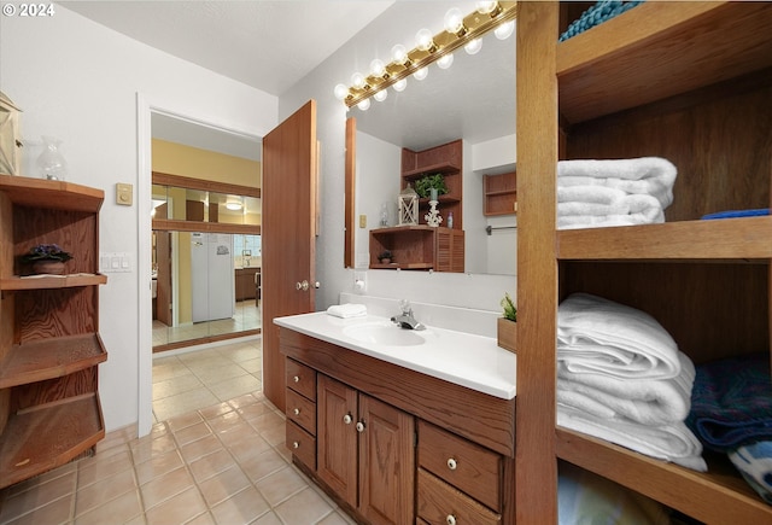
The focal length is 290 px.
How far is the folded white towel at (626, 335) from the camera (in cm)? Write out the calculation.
Edges: (557, 336), (680, 351)
True size ≈ 26.6 cm
Size in pixels = sqrt((680 - 557)^2 + (351 - 336)^2) = 124 px
Depth = focal length * true size / size in pixels = 290 * 26.6 / 124 = 62.2 cm
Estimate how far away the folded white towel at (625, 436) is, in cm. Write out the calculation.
Edges: (557, 410), (702, 452)
True size ≈ 29.9 cm
Size in pixels = sqrt((702 - 557)^2 + (452 - 410)^2) = 151 px
Depth = focal length * true size / size in pixels = 290 * 29.9 / 151 = 57.4 cm
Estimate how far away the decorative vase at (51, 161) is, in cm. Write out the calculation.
Edges: (51, 137), (51, 180)
True size ≈ 21.8 cm
Size in pixels = 180 - 137 = 43 px
Depth = focal length * true size / size in pixels = 290 * 21.8 / 43 = 147.0 cm
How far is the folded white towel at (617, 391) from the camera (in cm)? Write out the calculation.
Edges: (558, 397), (693, 386)
True size ≈ 27.9 cm
Size in pixels = sqrt((693 - 558)^2 + (397 - 386)^2) = 135 px
Depth = focal length * true size / size in pixels = 290 * 27.9 / 135 = 59.9 cm
